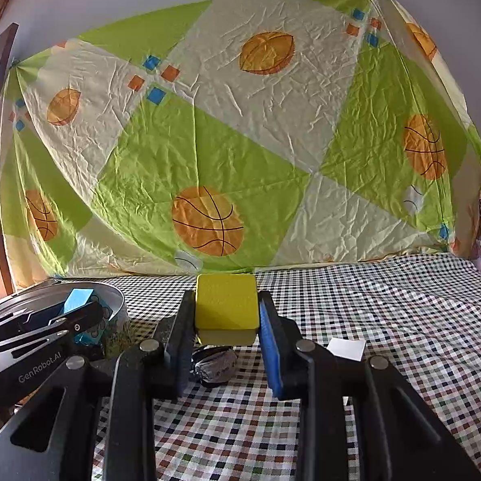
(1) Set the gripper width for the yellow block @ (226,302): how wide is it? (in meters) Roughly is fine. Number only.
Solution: 0.03
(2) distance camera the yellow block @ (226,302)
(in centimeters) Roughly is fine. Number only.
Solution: 11
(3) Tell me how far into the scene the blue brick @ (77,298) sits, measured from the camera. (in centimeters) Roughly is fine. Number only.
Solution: 18
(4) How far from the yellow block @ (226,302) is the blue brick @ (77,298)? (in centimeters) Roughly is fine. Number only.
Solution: 15
